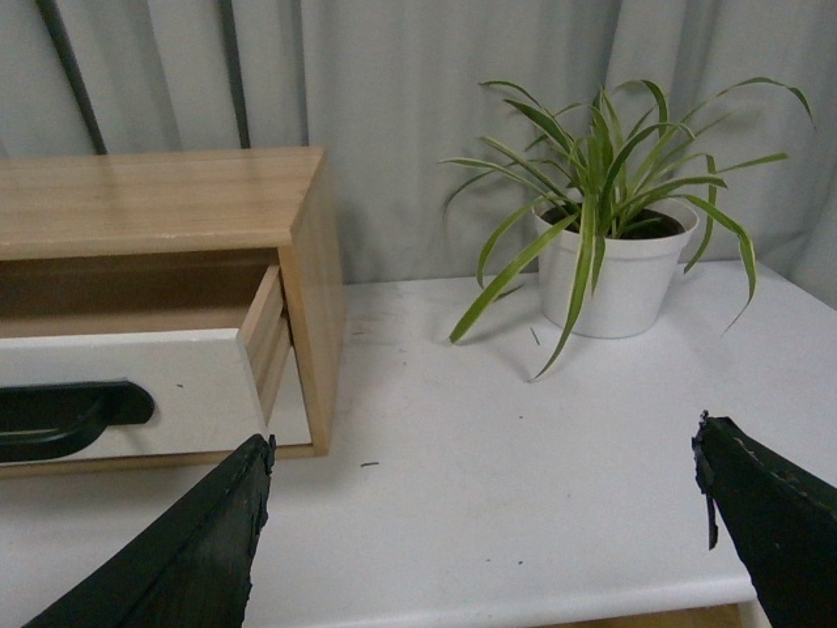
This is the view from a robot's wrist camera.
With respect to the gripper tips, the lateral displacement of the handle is 18.6 cm left.
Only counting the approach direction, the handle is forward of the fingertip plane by 11.4 cm.
